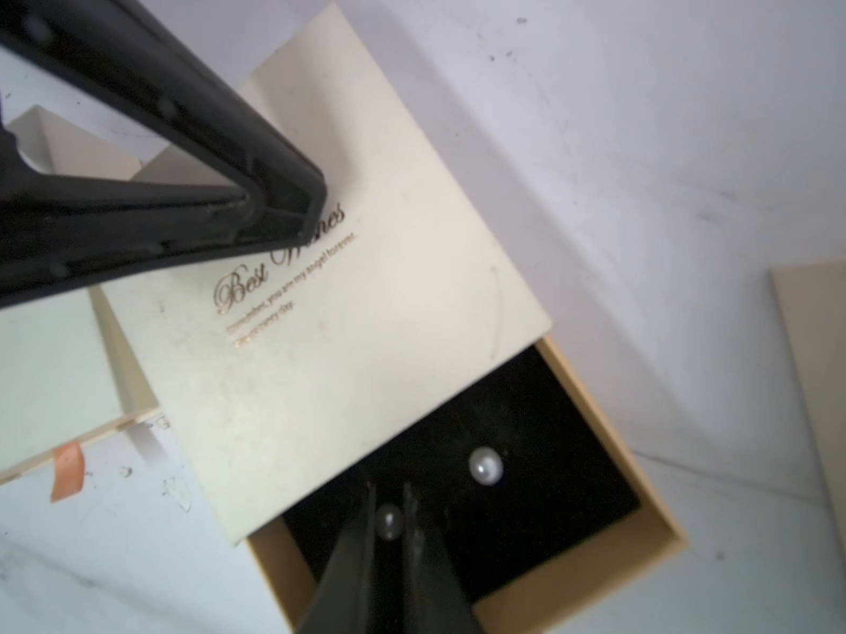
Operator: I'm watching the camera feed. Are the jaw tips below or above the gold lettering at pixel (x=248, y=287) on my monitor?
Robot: In the picture, the jaw tips are below the gold lettering at pixel (x=248, y=287).
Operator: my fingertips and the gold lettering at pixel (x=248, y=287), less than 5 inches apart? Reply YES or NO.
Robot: YES.
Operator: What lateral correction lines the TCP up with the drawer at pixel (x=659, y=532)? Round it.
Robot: That's 2 inches to the right.
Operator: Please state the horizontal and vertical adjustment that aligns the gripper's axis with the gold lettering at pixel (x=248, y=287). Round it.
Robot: It's 1 inch to the left and 2 inches up.
